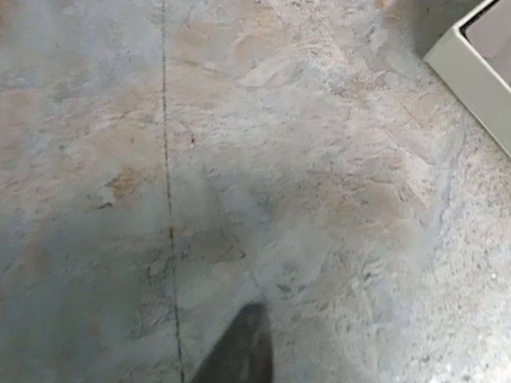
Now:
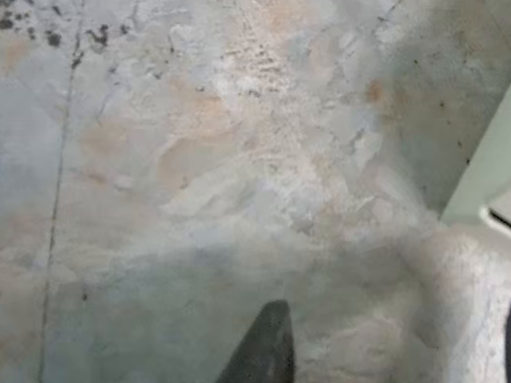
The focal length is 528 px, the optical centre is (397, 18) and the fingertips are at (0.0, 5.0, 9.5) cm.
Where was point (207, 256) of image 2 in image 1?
[274, 112]
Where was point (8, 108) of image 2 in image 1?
[119, 17]
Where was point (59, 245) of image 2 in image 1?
[170, 108]
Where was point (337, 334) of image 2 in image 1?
[366, 157]
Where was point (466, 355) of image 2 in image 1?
[453, 168]
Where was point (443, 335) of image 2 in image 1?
[437, 156]
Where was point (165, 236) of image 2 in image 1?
[244, 100]
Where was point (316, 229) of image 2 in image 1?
[347, 93]
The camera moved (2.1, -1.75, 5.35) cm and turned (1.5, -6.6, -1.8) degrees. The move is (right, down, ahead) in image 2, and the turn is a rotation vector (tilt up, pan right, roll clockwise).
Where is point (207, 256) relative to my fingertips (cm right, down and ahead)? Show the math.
In image 1: (274, 112)
Lens distortion: small
Without the rotation = (274, 112) rotated by (-1.5, 6.6, 1.8) degrees = (333, 121)
Disparity in y = 121 - 256 = -135 px
Pixels from centre = 121 - 18 = 103 px
Depth = (focal length * move down - pixels from centre * move ahead) / disparity = (528 * (-1.75) - 103 * 5.35) / (-135) = (-924 - 551.05) / (-135) = -1475.05 / (-135) = 10.9 cm
Right of the camera ~ -4.0 cm
Down from the camera ~ 4.6 cm
Offset = (right, down, depth) - fingertips = (-4.0, 4.6, 10.9) - (0.0, 5.0, 9.5) = (-4.0, -0.4, 1.4) cm
Would the fingertips close on that exact spot? no
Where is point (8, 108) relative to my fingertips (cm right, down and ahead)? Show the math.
In image 1: (119, 17)
Lens distortion: small
Without the rotation = (119, 17) rotated by (-1.5, 6.6, 1.8) degrees = (192, 23)
Disparity in x = 192 - 8 = 184 px
Pixels from centre = 192 - 397 = -205 px
Depth = (focal length * move right - pixels from centre * move ahead) / disparity = (528 * 2.1 - (-205) * 5.35) / 184 = (1108.8 - (-1096.75)) / 184 = 2205.55 / 184 = 12.0 cm
Right of the camera ~ -8.9 cm
Down from the camera ~ 1.9 cm
Offset = (right, down, depth) - fingertips = (-8.9, 1.9, 12.0) - (0.0, 5.0, 9.5) = (-8.9, -3.1, 2.5) cm
Would the fingertips close on that exact spot? no
